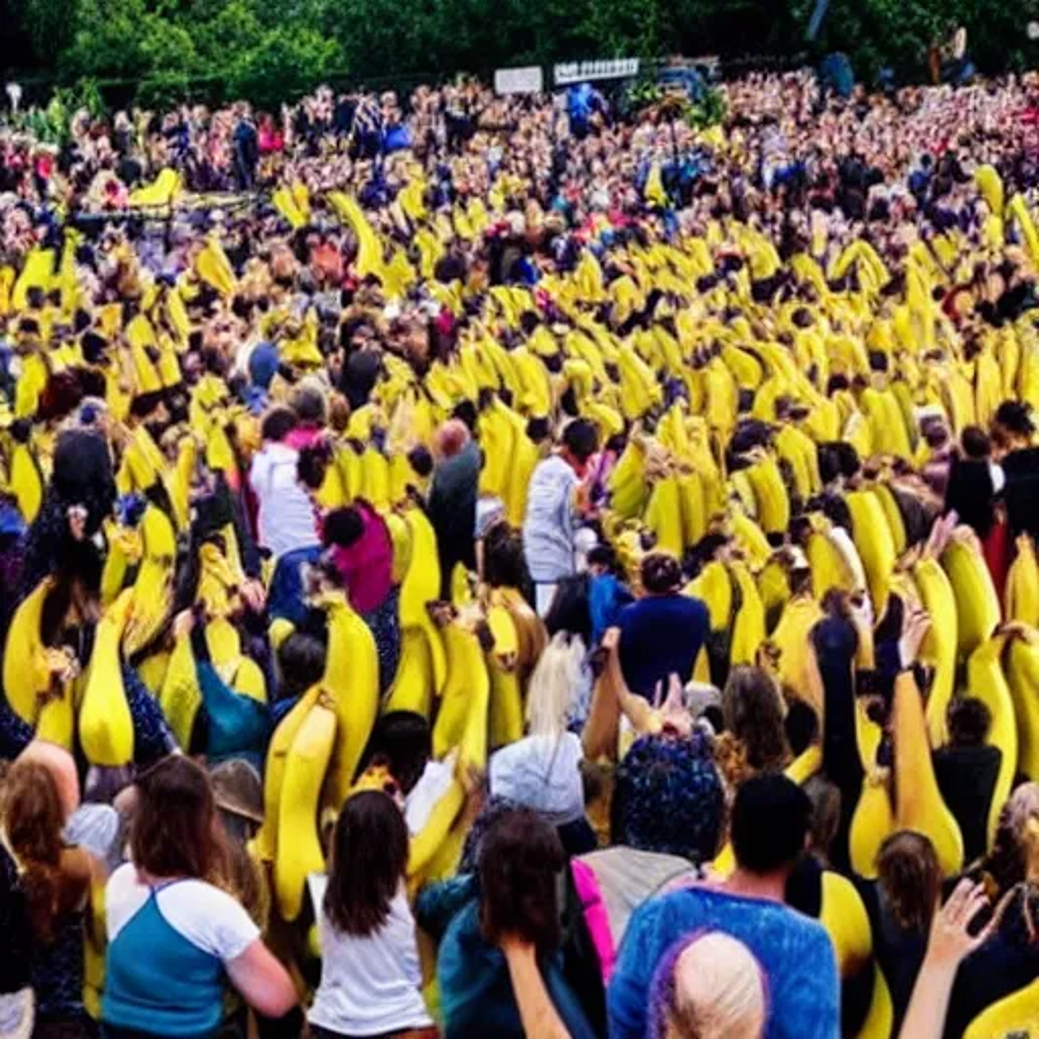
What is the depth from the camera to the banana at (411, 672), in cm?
656.6
